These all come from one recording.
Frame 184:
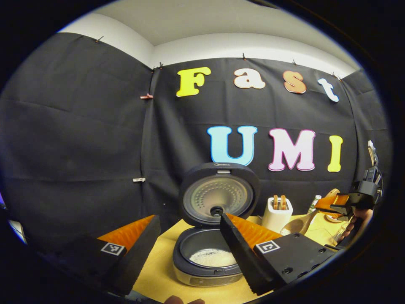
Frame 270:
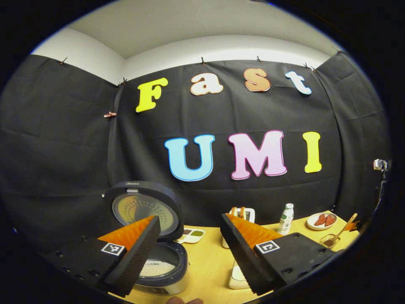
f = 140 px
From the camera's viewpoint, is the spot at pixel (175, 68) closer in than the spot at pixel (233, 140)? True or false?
false
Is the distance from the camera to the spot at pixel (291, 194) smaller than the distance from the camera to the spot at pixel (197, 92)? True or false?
true
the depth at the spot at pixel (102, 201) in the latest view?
0.753 m
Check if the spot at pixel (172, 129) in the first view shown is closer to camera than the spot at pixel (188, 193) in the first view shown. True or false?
false
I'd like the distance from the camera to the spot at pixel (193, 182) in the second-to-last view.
0.347 m
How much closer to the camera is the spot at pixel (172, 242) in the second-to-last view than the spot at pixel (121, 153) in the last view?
0.487 m
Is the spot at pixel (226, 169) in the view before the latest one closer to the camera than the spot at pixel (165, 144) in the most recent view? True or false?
true
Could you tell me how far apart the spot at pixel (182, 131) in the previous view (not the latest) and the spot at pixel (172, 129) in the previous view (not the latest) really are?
0.077 m
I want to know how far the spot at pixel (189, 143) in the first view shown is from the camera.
0.964 m
